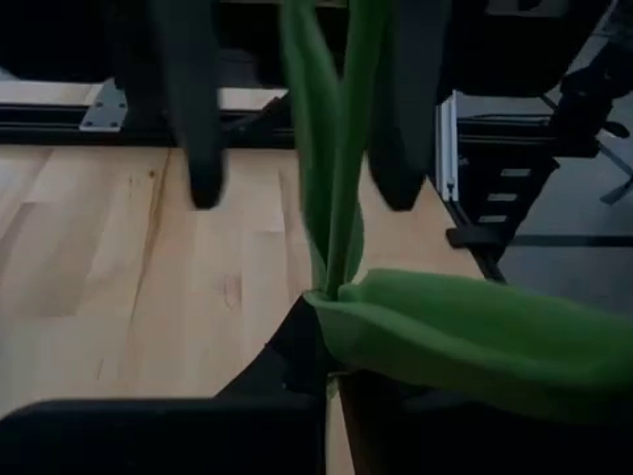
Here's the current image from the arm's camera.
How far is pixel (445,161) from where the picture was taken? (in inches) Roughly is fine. About 21 in
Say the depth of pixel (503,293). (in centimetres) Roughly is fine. About 7 cm
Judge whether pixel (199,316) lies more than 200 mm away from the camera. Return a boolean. True
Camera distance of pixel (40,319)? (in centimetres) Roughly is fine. About 34 cm
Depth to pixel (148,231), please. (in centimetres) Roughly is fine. About 43 cm
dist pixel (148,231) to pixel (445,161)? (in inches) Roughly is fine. About 14 in
